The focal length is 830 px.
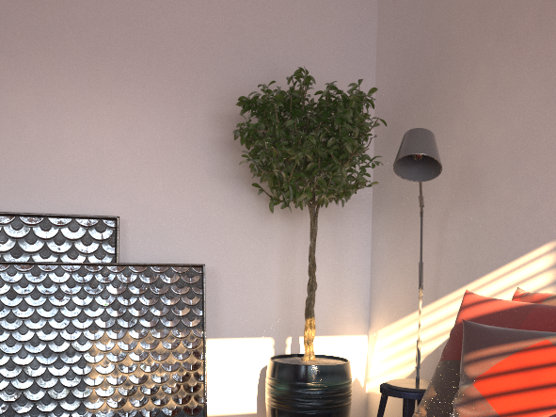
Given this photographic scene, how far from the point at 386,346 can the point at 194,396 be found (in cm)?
115

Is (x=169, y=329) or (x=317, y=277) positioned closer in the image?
(x=169, y=329)

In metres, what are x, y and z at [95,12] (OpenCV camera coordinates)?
(-0.91, -0.97, 4.18)

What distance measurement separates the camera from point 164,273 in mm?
4121

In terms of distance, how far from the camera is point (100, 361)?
12.9 ft

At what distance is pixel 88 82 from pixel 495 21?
198cm

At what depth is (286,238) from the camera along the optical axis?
4.58m

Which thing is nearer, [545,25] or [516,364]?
[516,364]

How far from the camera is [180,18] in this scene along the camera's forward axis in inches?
172

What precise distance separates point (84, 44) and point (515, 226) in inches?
88.4

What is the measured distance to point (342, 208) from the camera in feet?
15.5

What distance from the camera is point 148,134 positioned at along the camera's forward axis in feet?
14.0

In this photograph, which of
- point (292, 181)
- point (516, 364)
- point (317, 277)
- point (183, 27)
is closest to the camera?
point (516, 364)

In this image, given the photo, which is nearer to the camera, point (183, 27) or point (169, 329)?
point (169, 329)

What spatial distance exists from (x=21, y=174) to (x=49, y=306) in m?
0.66

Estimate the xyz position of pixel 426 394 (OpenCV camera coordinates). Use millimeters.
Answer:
(526, 660, 2930)

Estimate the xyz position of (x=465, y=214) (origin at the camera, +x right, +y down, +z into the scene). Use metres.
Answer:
(0.90, 0.03, 4.02)

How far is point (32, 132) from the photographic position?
4.04 metres

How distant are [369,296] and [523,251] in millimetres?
1324

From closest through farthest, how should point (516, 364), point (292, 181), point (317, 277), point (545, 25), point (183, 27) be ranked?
point (516, 364) < point (545, 25) < point (292, 181) < point (183, 27) < point (317, 277)

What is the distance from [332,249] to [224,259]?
0.65m

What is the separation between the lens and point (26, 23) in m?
4.05

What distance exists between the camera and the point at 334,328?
185 inches
